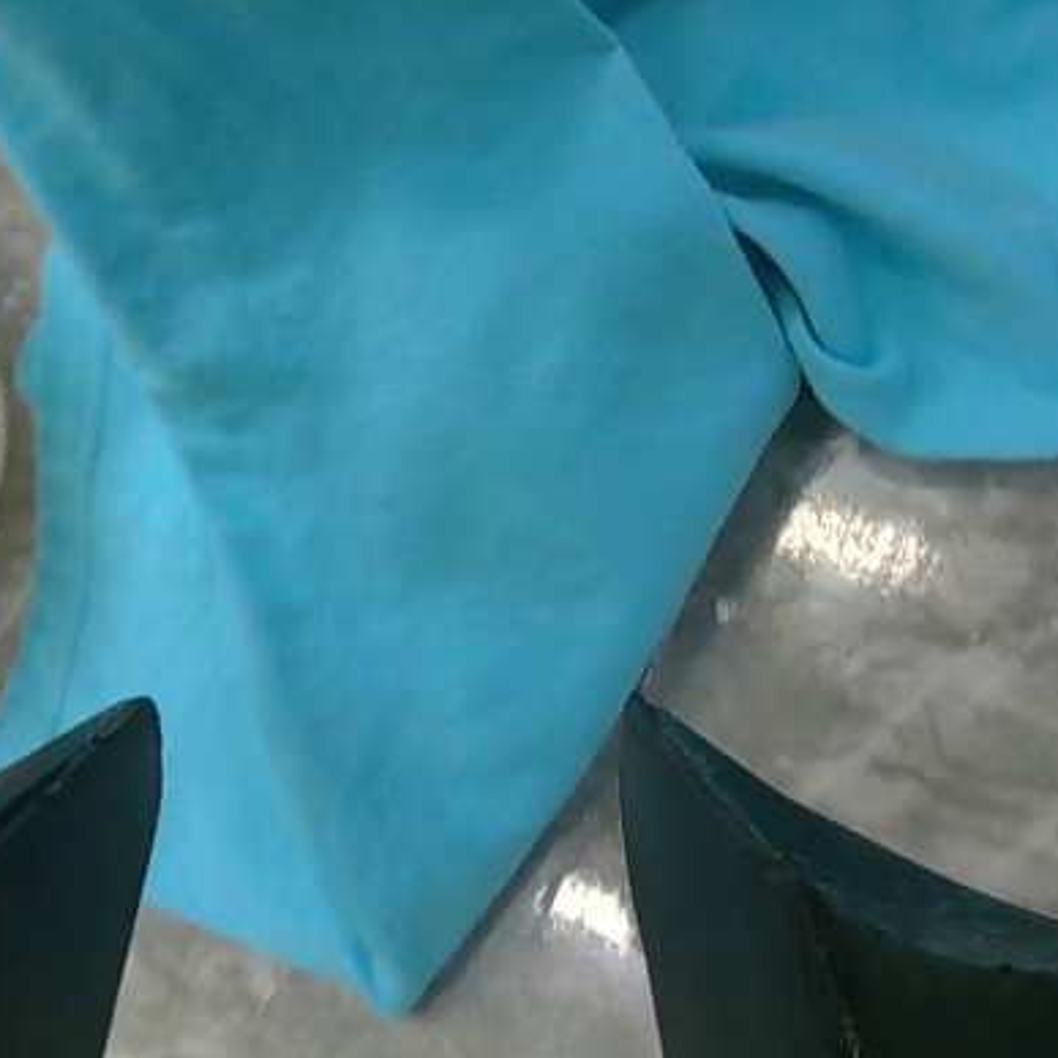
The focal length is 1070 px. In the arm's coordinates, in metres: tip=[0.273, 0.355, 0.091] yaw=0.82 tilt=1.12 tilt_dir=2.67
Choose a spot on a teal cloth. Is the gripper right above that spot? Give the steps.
Teal cloth: pixel (459, 260)
Going straight down, the gripper lands at: (554, 743)
Error right in the picture ≈ 0.003 m
Error up in the picture ≈ 0.076 m
Picture right, in the arm's axes = (cos(yaw), sin(yaw)) = (cos(0.82), sin(0.82)) = (0.682, 0.731)
Picture up, in the arm's axes = (-sin(yaw), cos(yaw)) = (-0.731, 0.682)
Move = error right * picture right + error up * picture up = 0.003 * (0.682, 0.731) + 0.076 * (-0.731, 0.682) = (-0.054, 0.054) m
New position = tip + move = (0.273, 0.355) + (-0.054, 0.054) = (0.219, 0.409) m
Distance to move = sqrt((-0.054)^2 + 0.054^2) = 0.076 m
Lined up (within 0.02 m)? 0.076 >= 0.02, so no
